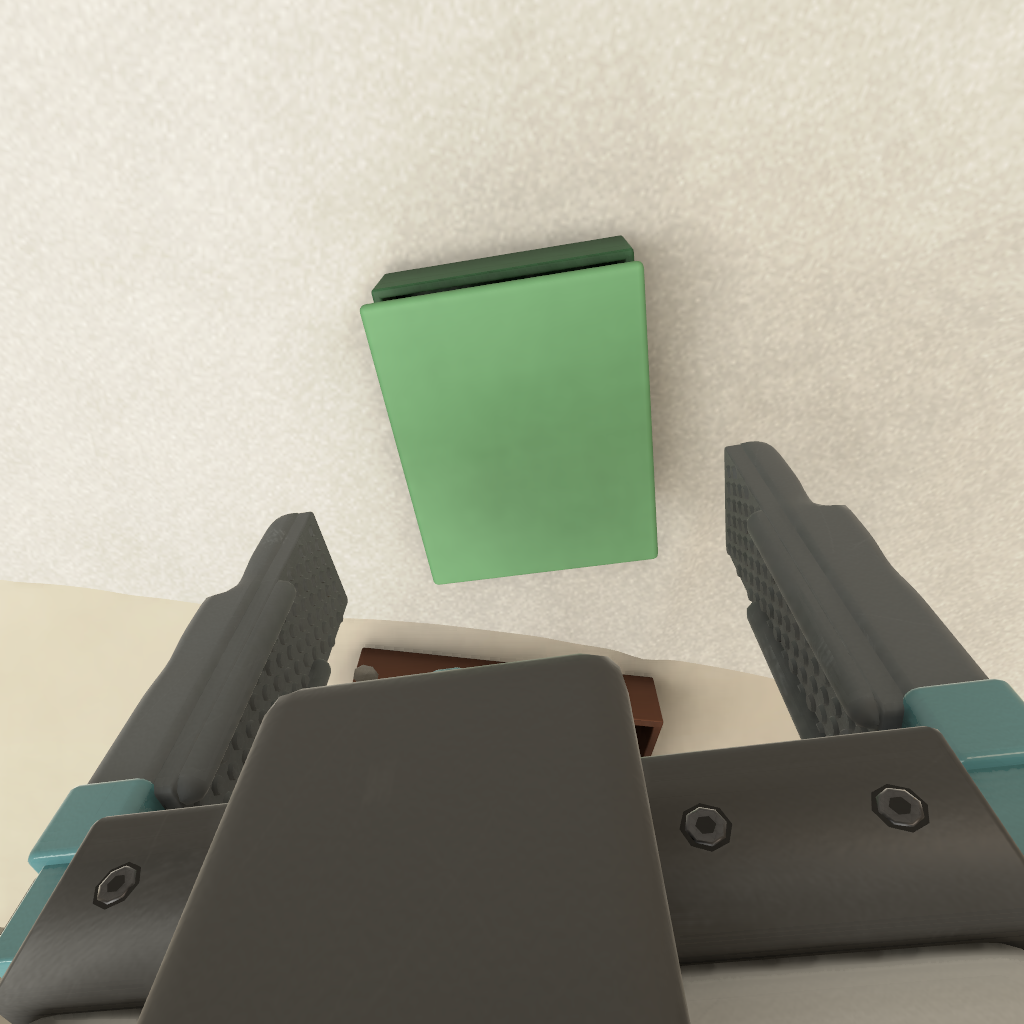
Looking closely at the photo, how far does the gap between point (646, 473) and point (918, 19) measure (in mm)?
146

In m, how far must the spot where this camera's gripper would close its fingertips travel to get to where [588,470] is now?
0.059

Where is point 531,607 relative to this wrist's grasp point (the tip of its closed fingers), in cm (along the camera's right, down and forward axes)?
(0.6, 3.9, 13.8)

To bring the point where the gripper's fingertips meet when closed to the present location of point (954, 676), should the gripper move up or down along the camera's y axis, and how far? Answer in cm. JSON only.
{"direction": "down", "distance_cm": 1.7}

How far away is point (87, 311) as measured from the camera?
228mm

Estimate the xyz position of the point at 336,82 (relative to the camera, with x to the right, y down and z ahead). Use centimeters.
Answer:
(-5.1, -12.6, 19.3)

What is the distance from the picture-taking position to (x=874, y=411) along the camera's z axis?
0.806 feet

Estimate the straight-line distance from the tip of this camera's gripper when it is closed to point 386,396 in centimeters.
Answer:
6.9

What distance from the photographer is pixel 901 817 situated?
0.060m

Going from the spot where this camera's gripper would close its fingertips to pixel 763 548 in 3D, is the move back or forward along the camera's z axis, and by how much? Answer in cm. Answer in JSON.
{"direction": "back", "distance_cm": 4.2}

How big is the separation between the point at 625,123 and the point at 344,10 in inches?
3.36

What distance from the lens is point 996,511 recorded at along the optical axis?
0.879 feet

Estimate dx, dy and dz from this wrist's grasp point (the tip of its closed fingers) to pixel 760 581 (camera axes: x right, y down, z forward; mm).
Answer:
(47, 10, -26)

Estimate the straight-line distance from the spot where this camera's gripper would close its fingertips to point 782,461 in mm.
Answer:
60

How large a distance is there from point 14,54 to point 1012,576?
40.4cm

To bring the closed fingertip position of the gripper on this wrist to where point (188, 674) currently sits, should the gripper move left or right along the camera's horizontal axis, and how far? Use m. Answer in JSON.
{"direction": "left", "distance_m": 0.057}

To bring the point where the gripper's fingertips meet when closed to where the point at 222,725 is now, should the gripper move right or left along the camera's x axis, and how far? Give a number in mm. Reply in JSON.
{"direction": "left", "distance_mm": 47}

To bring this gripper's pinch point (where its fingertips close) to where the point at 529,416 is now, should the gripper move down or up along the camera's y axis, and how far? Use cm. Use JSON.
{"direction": "up", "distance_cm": 3.3}

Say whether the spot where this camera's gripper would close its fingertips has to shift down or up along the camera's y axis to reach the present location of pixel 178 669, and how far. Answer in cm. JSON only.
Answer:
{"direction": "down", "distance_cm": 2.3}

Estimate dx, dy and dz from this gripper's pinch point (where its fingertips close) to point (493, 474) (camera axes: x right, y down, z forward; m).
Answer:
(-0.008, -0.016, 0.053)
